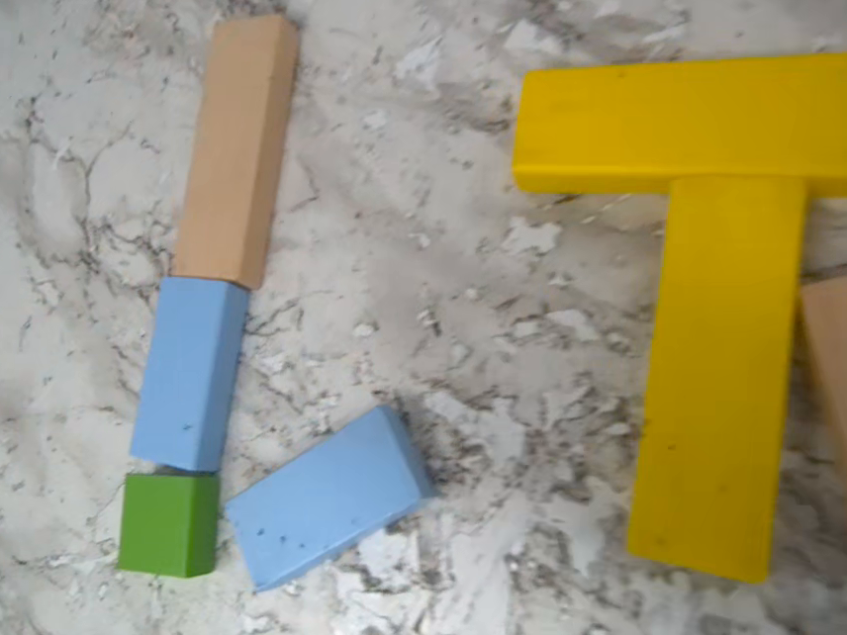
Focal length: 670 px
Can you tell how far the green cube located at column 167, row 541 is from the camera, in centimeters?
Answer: 21.9 centimeters
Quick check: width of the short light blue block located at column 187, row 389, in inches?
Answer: 1.3 inches
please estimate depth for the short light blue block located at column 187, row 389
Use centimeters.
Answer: 22.5 centimeters
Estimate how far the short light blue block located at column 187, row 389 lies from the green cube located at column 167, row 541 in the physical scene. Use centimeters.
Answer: 4.7 centimeters
